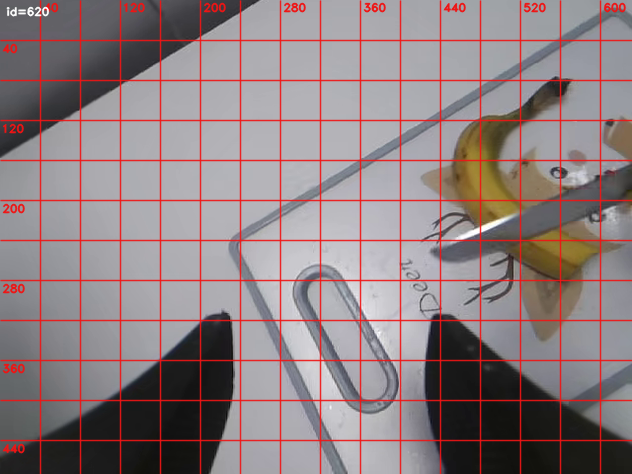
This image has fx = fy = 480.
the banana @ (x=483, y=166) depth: 0.34 m
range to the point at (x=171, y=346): 0.39 m
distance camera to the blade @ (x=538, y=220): 0.32 m
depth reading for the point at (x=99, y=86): 0.53 m
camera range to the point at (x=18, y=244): 0.45 m
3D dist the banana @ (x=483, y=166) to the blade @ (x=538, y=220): 0.05 m
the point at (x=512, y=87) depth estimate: 0.39 m
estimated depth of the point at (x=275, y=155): 0.42 m
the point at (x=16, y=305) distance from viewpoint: 0.43 m
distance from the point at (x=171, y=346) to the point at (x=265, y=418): 0.10 m
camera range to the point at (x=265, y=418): 0.35 m
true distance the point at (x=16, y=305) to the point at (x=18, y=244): 0.06 m
